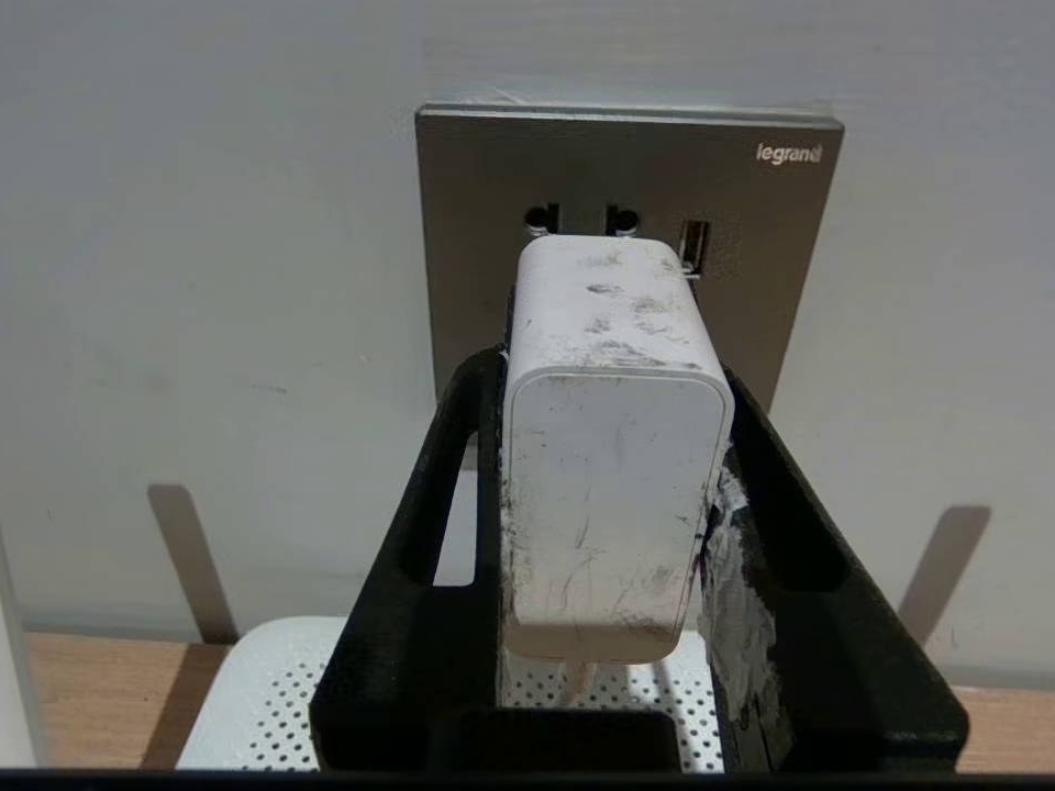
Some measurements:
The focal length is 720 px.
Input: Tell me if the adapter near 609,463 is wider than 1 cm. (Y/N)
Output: Y
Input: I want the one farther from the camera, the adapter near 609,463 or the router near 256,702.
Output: the router
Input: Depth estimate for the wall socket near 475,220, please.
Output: roughly 15 cm
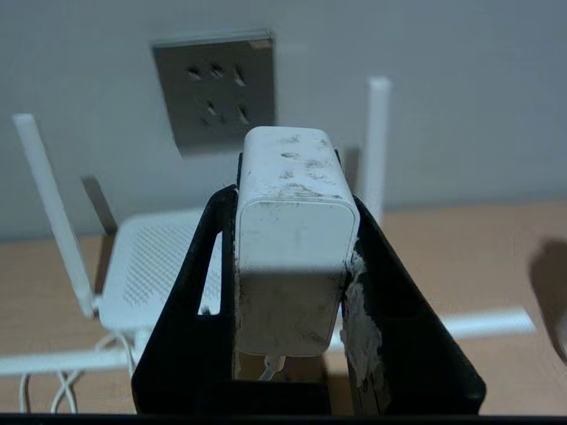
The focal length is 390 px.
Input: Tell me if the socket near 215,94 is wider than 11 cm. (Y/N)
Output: N
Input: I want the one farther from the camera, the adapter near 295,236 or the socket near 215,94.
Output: the socket
